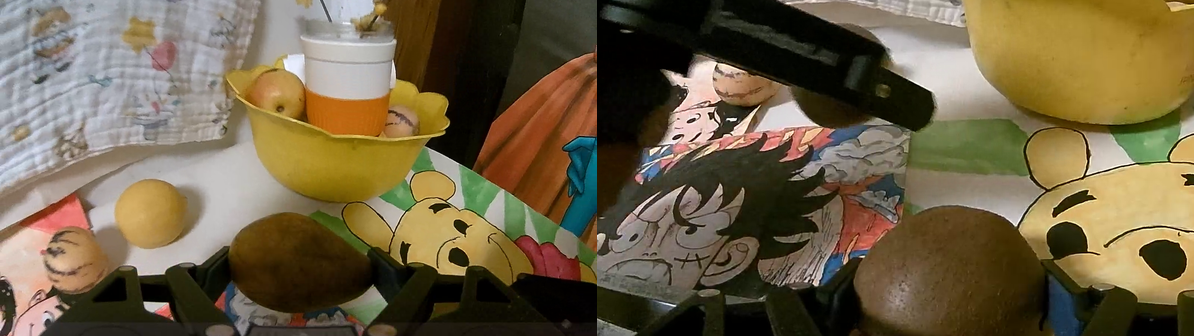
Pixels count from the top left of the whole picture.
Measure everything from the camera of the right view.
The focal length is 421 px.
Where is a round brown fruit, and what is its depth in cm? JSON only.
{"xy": [945, 286], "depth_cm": 10.8}
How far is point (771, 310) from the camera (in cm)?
8.0
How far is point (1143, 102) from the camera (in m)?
0.231
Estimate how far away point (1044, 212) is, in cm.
20.4
